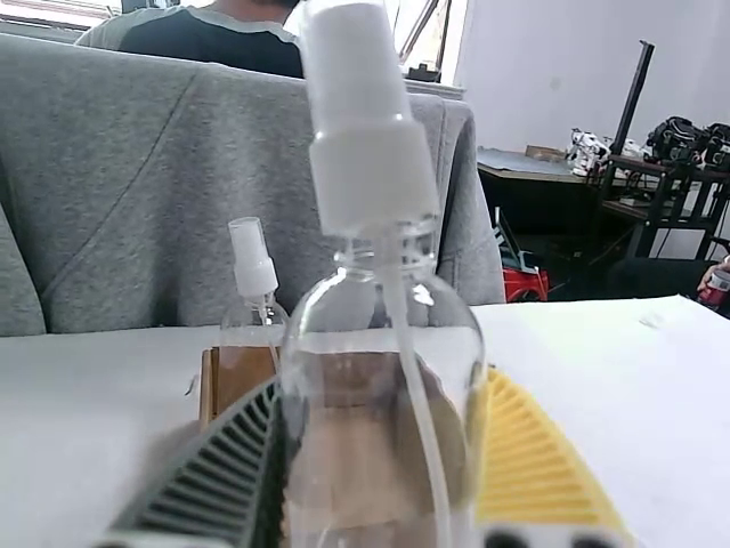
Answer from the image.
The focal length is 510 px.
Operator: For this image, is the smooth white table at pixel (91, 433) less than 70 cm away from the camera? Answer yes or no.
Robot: Yes.
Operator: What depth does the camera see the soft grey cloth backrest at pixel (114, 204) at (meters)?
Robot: Along the camera's viewing axis, the soft grey cloth backrest at pixel (114, 204) is 0.403 m out.
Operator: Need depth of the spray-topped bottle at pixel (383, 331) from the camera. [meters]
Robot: Measured from the camera, the spray-topped bottle at pixel (383, 331) is 0.090 m away.
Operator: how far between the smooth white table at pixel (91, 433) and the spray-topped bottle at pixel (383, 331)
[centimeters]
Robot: The segment joining the smooth white table at pixel (91, 433) and the spray-topped bottle at pixel (383, 331) has a length of 30.3 cm.
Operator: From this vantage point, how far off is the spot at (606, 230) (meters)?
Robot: The camera is separated from the spot at (606, 230) by 1.851 m.
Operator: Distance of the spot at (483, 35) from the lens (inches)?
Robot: Seen from the camera, the spot at (483, 35) lies at a depth of 79.8 in.
